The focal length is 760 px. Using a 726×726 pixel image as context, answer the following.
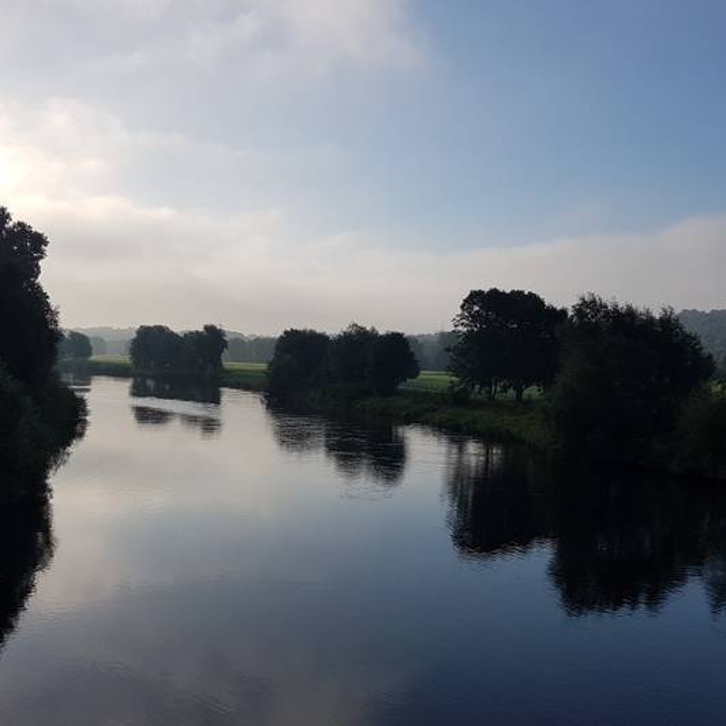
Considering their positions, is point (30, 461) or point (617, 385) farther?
point (617, 385)

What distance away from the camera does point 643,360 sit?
61024 millimetres

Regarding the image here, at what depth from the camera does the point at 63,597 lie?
80.9 feet

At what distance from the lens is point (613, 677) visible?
19992 millimetres

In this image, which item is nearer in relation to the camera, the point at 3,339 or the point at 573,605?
the point at 573,605

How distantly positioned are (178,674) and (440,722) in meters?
6.77

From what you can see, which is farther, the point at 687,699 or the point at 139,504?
the point at 139,504

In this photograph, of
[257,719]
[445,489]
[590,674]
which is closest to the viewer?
[257,719]

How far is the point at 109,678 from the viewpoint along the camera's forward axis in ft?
61.2

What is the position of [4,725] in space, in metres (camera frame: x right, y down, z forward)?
(-7.81, 7.90, 16.22)

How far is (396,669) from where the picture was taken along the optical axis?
19901mm

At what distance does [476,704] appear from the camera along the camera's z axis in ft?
59.1

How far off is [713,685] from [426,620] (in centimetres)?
827

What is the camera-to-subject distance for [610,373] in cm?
5935

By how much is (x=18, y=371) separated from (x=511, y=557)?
35.6 metres

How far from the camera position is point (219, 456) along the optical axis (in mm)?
56293

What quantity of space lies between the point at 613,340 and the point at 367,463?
22.8 m

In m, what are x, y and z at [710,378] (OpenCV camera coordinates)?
(31.38, 1.46, 68.48)

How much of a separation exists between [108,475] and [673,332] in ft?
160

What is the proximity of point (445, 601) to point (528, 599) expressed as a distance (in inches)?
120

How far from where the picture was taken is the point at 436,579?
28.2 metres

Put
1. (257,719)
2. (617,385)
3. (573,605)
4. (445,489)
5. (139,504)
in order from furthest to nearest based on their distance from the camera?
(617,385)
(445,489)
(139,504)
(573,605)
(257,719)

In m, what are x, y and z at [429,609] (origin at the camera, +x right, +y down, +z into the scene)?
(2.19, 8.17, 24.81)
